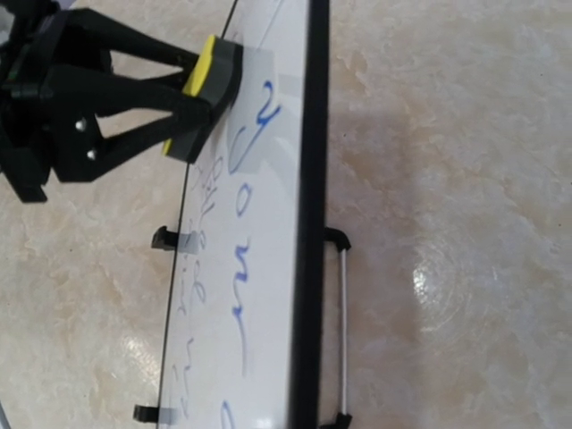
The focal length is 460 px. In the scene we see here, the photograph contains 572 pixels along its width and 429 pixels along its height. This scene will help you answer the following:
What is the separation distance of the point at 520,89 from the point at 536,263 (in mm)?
150

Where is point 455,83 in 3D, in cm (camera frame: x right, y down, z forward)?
(15.1, -11.5, 37.5)

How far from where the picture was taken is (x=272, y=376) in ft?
0.323

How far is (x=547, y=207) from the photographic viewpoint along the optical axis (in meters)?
0.316

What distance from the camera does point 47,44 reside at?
0.201 meters

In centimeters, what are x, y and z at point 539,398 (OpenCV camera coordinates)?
(17.7, 12.6, 27.6)

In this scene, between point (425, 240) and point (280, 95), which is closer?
point (280, 95)

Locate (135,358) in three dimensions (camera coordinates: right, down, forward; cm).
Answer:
(-13.0, 12.8, 38.4)

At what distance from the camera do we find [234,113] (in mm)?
207

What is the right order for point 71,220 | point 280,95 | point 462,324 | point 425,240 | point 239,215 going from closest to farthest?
1. point 280,95
2. point 239,215
3. point 462,324
4. point 425,240
5. point 71,220

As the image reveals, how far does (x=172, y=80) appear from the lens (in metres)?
0.250

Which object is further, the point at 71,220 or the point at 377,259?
the point at 71,220

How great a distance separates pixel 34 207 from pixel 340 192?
355mm

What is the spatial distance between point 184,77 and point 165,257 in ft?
0.675

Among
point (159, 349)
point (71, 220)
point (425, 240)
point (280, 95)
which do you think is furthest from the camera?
point (71, 220)

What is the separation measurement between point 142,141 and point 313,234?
15.4cm

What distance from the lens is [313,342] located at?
92 millimetres

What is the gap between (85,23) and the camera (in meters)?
0.219

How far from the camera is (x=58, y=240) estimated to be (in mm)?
460

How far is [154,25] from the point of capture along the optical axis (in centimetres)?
53.1

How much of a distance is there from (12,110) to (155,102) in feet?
0.217

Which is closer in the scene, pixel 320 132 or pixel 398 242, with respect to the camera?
pixel 320 132

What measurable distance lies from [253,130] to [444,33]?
1.040ft
